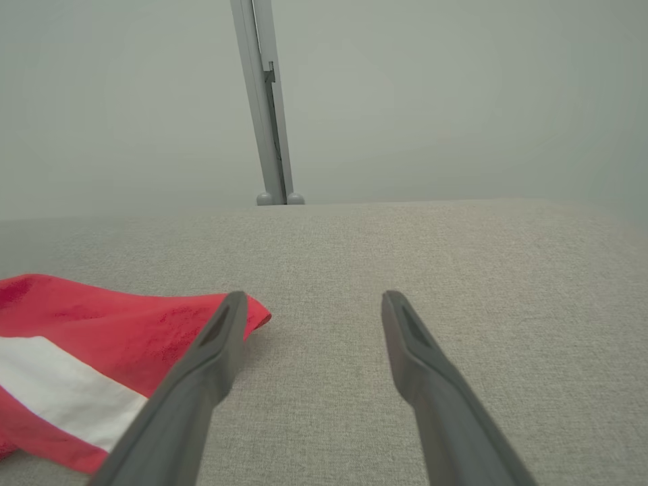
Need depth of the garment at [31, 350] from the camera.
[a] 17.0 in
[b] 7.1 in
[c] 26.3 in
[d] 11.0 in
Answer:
b
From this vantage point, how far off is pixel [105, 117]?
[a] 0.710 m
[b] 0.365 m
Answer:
a
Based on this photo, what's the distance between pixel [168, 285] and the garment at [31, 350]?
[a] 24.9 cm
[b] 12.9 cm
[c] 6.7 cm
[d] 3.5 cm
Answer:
b
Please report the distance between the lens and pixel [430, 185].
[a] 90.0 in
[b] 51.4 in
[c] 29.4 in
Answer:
c
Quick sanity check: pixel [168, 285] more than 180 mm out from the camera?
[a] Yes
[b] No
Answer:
a
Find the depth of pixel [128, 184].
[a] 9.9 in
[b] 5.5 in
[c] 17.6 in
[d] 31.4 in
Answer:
d
